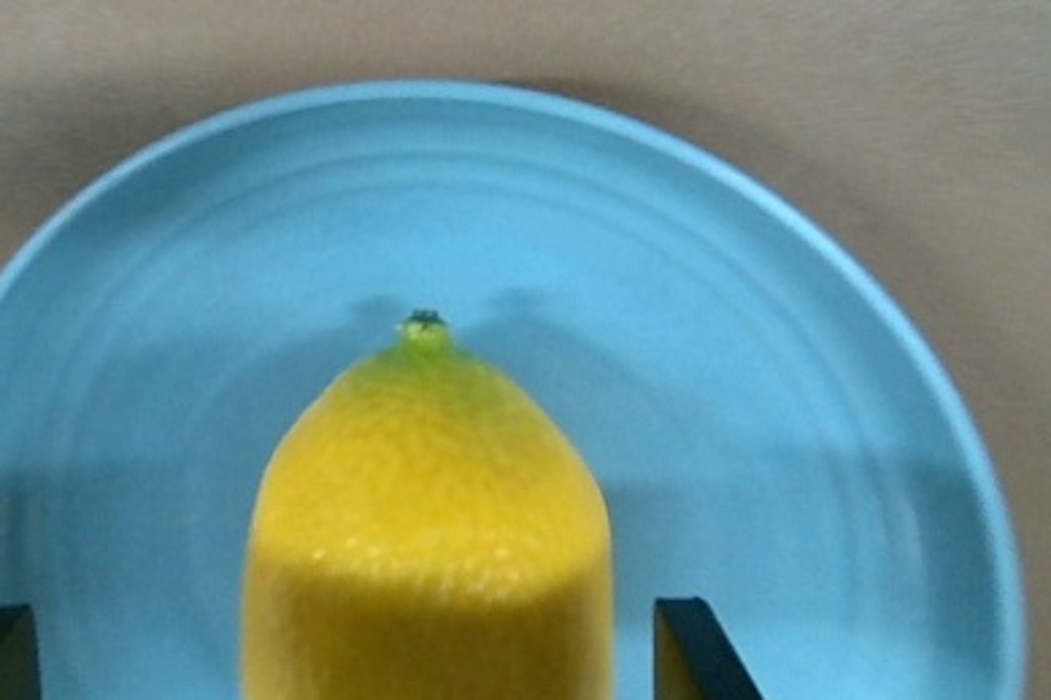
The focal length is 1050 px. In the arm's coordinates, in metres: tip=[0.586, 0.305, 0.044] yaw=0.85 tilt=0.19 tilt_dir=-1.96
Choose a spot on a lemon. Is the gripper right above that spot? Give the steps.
Lemon: at (425, 579)
Going straight down, the gripper lands at: (348, 614)
Gap right in the picture: about 0.014 m
Gap up in the picture: about 0.014 m
Picture right, in the arm's axes = (cos(yaw), sin(yaw)) = (cos(0.85), sin(0.85)) = (0.660, 0.751)
Picture up, in the arm's axes = (-sin(yaw), cos(yaw)) = (-0.751, 0.660)
Move = gap right * picture right + gap up * picture up = 0.014 * (0.660, 0.751) + 0.014 * (-0.751, 0.660) = (-0.001, 0.020) m
Target = tip + move = (0.586, 0.305) + (-0.001, 0.020) = (0.585, 0.325) m
Distance to move = sqrt((-0.001)^2 + 0.020^2) = 0.02002 m
Lined up (within 0.02 m)? 0.02002 >= 0.02, so no
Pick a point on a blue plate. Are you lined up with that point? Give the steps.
Blue plate: at (779, 444)
Going straight down, the gripper lands at: (348, 614)
Gap right in the picture: about 0.070 m
Gap up in the picture: about 0.017 m
Picture right, in the arm's axes = (cos(yaw), sin(yaw)) = (cos(0.85), sin(0.85)) = (0.660, 0.751)
Picture up, in the arm's axes = (-sin(yaw), cos(yaw)) = (-0.751, 0.660)
Move = gap right * picture right + gap up * picture up = 0.070 * (0.660, 0.751) + 0.017 * (-0.751, 0.660) = (0.033, 0.064) m
Target = tip + move = (0.586, 0.305) + (0.033, 0.064) = (0.619, 0.369) m
Distance to move = sqrt(0.033^2 + 0.064^2) = 0.072 m
Lined up (within 0.02 m)? 0.072 >= 0.02, so no
